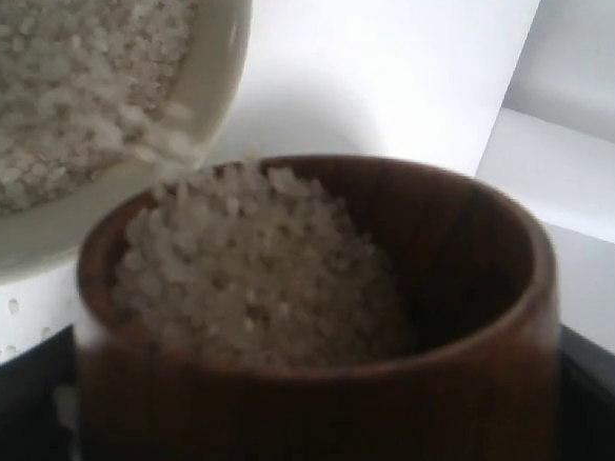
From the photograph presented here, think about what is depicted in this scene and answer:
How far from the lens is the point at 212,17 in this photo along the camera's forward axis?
0.454 feet

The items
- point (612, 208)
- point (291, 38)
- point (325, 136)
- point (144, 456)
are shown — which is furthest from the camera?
point (612, 208)

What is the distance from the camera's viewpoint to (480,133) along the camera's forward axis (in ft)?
1.47

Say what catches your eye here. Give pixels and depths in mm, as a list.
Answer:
- wooden cup (321, 405): 58 mm

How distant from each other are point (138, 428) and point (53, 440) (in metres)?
0.02

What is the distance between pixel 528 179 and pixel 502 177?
0.069 feet

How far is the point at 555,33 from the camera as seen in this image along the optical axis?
0.47m

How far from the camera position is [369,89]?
29.1cm

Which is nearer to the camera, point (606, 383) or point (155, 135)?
point (606, 383)

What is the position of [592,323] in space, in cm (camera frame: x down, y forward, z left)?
(7.9, 44.9, -24.2)

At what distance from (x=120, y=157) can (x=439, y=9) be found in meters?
0.26

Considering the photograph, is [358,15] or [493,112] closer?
[358,15]

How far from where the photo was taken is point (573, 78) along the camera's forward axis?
45.9 centimetres

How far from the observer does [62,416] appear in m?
0.08

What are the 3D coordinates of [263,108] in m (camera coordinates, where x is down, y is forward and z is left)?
(-0.055, 0.231, 0.020)

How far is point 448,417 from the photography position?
0.206 ft

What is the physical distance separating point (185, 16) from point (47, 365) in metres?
0.09

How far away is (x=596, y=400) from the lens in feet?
0.25
